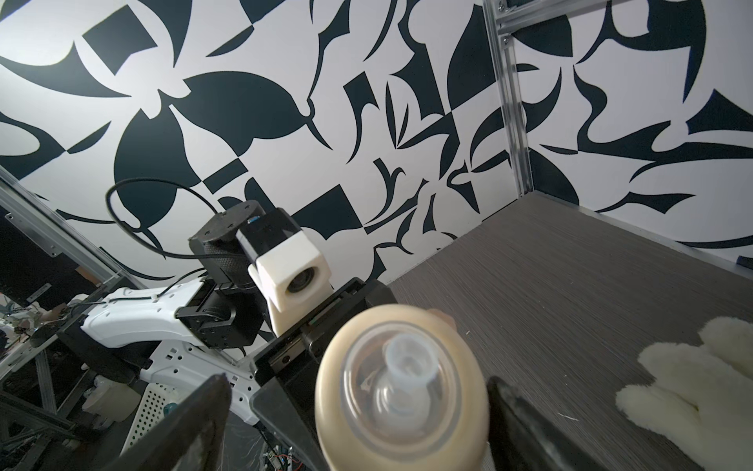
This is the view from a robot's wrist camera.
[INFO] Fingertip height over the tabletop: 409 millimeters.
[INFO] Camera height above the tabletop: 494 millimeters.
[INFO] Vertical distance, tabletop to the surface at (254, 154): 439 millimeters.
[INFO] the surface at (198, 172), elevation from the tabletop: 470 millimeters.
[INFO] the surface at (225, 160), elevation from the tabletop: 461 millimeters.
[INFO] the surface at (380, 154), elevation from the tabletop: 286 millimeters.
